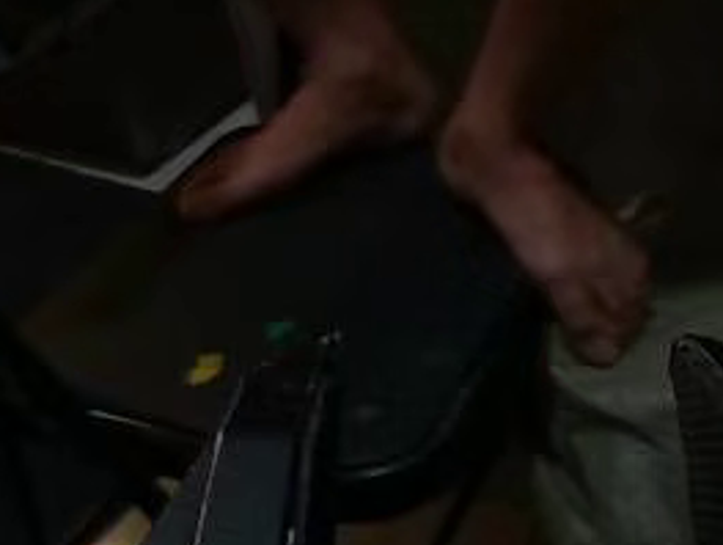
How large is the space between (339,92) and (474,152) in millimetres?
146

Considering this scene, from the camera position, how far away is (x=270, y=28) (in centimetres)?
97.1

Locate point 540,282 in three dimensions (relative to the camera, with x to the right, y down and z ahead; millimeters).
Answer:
(122, 5, 755)

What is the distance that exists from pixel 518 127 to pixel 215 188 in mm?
263

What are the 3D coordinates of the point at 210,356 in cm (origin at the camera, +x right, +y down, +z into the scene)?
(-10.0, 5.5, 76.1)

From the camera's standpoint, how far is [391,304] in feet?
2.501

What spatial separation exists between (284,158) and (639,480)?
371 mm

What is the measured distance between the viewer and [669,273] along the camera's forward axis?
2.621ft

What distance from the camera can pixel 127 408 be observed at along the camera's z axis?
0.740 meters

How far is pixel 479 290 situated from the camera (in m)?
0.755

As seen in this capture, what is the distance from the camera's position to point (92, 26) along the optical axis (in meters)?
0.746

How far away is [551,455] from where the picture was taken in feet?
2.535

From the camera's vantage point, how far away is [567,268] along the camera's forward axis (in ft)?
2.457

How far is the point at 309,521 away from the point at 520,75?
67.6 cm

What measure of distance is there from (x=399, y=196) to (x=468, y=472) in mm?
250

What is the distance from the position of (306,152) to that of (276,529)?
0.813 metres

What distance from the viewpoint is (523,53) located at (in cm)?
72.2

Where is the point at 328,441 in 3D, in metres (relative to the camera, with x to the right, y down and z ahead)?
(-0.003, 0.014, 0.094)
